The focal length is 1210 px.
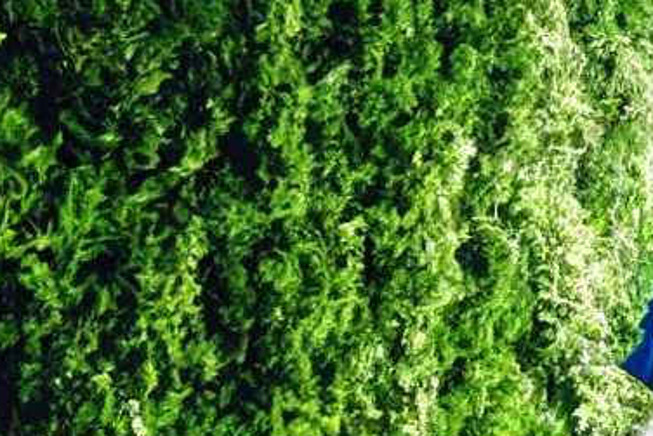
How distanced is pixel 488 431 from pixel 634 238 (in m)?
4.12

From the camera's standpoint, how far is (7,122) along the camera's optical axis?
2.96 metres

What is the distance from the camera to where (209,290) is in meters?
3.65

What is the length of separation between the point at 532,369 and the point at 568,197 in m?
1.23

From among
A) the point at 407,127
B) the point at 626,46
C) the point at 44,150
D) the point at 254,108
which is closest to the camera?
the point at 44,150

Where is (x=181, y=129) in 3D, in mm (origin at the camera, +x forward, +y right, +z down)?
(3421, -407, -249)

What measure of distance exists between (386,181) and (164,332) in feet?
3.99

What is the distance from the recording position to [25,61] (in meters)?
3.08

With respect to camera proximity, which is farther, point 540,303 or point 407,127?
point 540,303

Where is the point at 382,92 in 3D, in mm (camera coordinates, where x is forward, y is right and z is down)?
(4172, 196, -433)

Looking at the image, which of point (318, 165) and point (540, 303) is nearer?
point (318, 165)

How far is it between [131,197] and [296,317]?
31.7 inches

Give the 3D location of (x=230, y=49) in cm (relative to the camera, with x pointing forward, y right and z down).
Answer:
(350, -28, -49)

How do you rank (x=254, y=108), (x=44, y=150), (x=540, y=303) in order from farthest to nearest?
1. (x=540, y=303)
2. (x=254, y=108)
3. (x=44, y=150)

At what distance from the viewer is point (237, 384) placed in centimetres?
374

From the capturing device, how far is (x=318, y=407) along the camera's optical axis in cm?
396

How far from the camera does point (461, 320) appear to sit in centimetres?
512

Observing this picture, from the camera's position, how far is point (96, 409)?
3239 millimetres

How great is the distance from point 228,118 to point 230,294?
0.54m

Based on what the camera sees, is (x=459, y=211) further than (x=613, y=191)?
No

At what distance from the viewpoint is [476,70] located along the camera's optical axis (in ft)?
15.3

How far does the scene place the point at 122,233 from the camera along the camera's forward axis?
129 inches

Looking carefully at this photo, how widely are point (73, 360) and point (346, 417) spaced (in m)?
1.26
